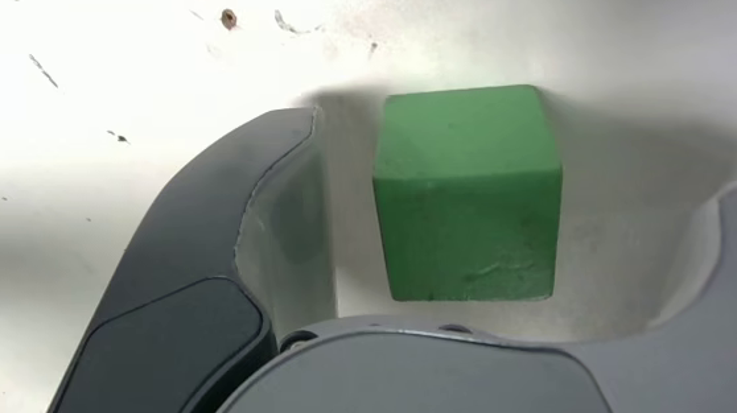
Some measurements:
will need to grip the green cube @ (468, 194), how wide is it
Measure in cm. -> That'd be about 3.9 cm.
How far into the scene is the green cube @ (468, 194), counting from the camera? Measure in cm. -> 11.0 cm from the camera.
